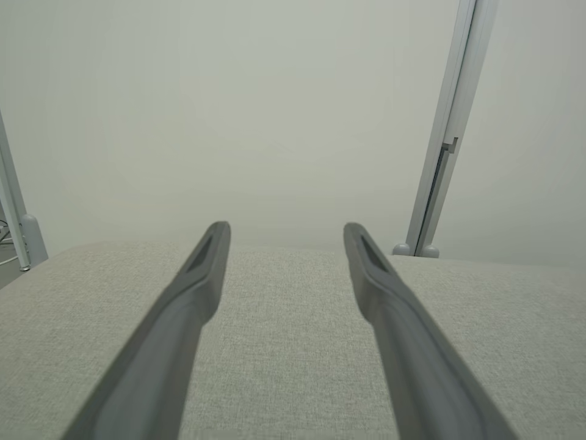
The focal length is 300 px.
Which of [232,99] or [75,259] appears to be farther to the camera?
[232,99]

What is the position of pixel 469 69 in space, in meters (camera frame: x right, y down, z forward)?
(0.353, -0.299, 0.577)

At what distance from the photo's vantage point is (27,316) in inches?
11.79

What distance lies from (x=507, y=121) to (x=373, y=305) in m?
0.725

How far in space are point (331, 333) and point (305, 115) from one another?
48.2cm

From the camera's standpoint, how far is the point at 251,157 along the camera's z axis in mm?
684

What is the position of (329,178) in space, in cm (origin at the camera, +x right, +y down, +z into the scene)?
(8.6, -9.7, 69.1)

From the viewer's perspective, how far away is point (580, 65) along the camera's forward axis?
554 millimetres

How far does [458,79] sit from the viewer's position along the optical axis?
59.3cm

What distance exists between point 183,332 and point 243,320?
0.244 metres

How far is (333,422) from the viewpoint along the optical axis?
8.37 inches

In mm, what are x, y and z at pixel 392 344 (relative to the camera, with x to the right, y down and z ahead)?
(22, 28, 67)

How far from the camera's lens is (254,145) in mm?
672

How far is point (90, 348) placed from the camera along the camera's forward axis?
0.866ft

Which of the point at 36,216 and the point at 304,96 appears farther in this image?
the point at 36,216

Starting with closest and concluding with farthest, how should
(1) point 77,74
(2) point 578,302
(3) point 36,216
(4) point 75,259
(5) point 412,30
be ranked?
(2) point 578,302
(4) point 75,259
(5) point 412,30
(1) point 77,74
(3) point 36,216

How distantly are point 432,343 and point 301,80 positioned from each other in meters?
0.629

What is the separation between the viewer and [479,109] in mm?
606

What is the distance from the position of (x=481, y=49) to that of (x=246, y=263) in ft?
1.976

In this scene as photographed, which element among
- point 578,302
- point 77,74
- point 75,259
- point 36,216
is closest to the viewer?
point 578,302

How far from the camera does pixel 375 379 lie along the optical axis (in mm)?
244

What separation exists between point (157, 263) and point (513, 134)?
2.398 feet
